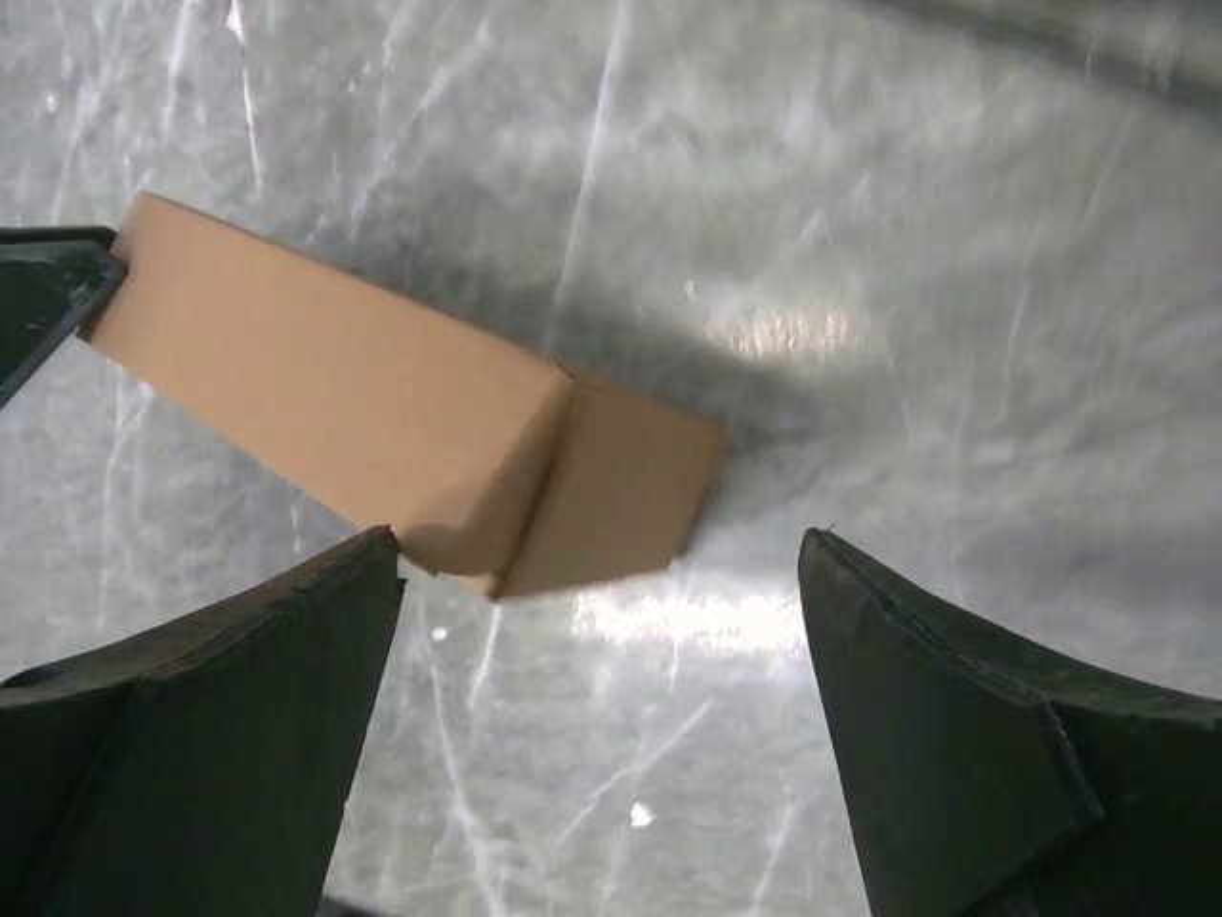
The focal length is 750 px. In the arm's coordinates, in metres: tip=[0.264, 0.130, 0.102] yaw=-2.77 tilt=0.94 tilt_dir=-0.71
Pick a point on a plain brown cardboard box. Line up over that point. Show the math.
Plain brown cardboard box: at (524, 476)
Spot straight below the gripper: (781, 492)
Gap right in the picture ~ -0.014 m
Gap up in the picture ~ 0.014 m
Picture right, in the arm's axes = (cos(yaw), sin(yaw)) = (cos(-2.77), sin(-2.77)) = (-0.932, -0.363)
Picture up, in the arm's axes = (-sin(yaw), cos(yaw)) = (0.363, -0.932)
Move = gap right * picture right + gap up * picture up = -0.014 * (-0.932, -0.363) + 0.014 * (0.363, -0.932) = (0.018, -0.008) m
Goal = tip + move = (0.264, 0.130) + (0.018, -0.008) = (0.282, 0.122) m
Length of the move = sqrt(0.018**2 + (-0.008)**2) = 0.01970 m
Lined up before the move (within 0.02 m)? 0.01970 < 0.02, so yes
